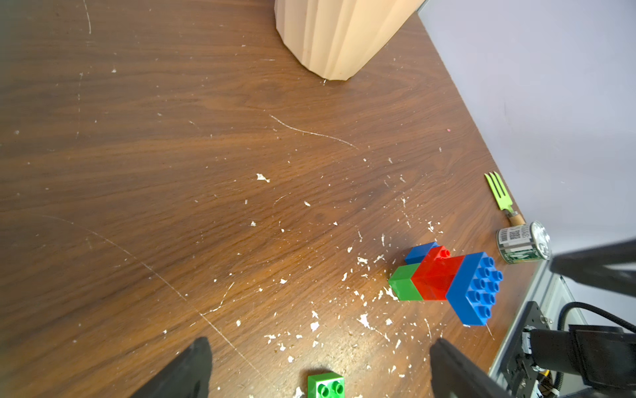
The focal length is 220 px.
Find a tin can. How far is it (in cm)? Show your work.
Location: (523, 242)
Endpoints: (522, 225), (525, 261)
Size in the image = sqrt((525 - 522)^2 + (261 - 225)^2) = 36 px
True size: about 6.9 cm
Distance from the camera = focal length * true size / size in the image = 220 * 6.9 / 36 = 42.2 cm
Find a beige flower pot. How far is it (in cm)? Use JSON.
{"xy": [338, 37], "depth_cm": 28.6}
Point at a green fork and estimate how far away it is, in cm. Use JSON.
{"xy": [499, 193], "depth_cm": 54.6}
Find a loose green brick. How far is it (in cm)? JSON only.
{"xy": [325, 384], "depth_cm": 21.2}
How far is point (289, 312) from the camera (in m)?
0.232
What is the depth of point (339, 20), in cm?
26.6
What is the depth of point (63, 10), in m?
0.211
